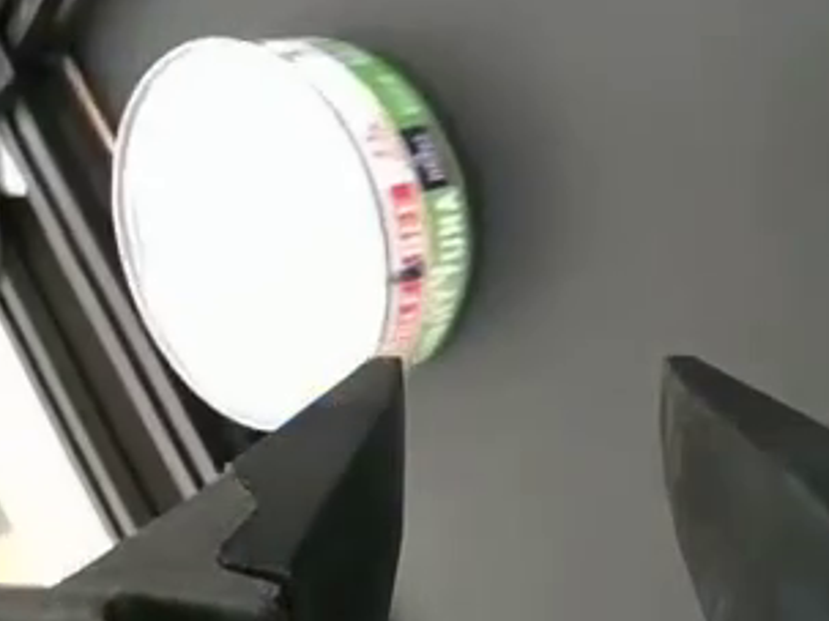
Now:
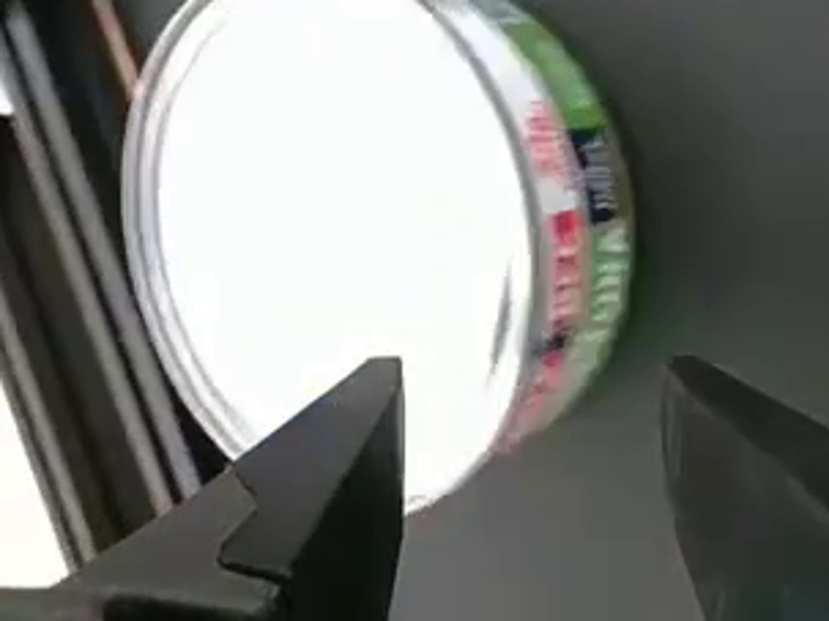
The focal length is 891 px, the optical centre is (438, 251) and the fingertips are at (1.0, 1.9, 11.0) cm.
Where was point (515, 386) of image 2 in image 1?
[381, 307]
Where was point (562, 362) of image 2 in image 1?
[421, 289]
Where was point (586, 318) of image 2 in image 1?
[435, 257]
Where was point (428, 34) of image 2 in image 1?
[298, 76]
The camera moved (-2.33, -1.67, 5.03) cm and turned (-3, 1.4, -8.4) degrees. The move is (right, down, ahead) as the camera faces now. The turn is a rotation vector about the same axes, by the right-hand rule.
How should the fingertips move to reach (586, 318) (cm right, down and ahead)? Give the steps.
In image 1: (435, 257)
Lens distortion: small
Corrected for the turn = (435, 257) rotated by (3, -1.4, 8.4) degrees = (416, 208)
Shift in x = 416 − 586 = -170 px
Pixels from centre = 416 − 438 = -22 px
Depth = (focal length × move right − pixels from centre × move ahead) / shift = (891 × (-2.33) − (-22) × 5.03) / (-170) = (-2076.03 − (-110.66)) / (-170) = -1965.37 / (-170) = 11.6 cm
Right of the camera = (x − centre x) × depth / focal length = (586 − 438) × 11.6 / 891 = 1.9 cm
Down from the camera = (y − centre y) × depth / focal length = (318 − 251) × 11.6 / 891 = 0.9 cm
From the fingertips = (right, down, depth) − fingertips = (1.9, 0.9, 11.6) − (1.0, 1.9, 11.0) = (0.9, -1.0, 0.6) cm
Is that point where the fingertips would close? maybe
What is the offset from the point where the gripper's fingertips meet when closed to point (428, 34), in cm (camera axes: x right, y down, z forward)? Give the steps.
In image 1: (298, 76)
Lens distortion: small
Corrected for the turn = (298, 76) rotated by (3, -1.4, 8.4) degrees = (305, 6)
Shift in x = 305 − 428 = -123 px
Pixels from centre = 305 − 438 = -133 px
Depth = (focal length × move right − pixels from centre × move ahead) / shift = (891 × (-2.33) − (-133) × 5.03) / (-123) = (-2076.03 − (-668.99)) / (-123) = -1407.04 / (-123) = 11.4 cm
Right of the camera = (x − centre x) × depth / focal length = (428 − 438) × 11.4 / 891 = -0.1 cm
Down from the camera = (y − centre y) × depth / focal length = (34 − 251) × 11.4 / 891 = -2.8 cm
From the fingertips = (right, down, depth) − fingertips = (-0.1, -2.8, 11.4) − (1.0, 1.9, 11.0) = (-1.1, -4.7, 0.4) cm
Is that point where the fingertips would close? no
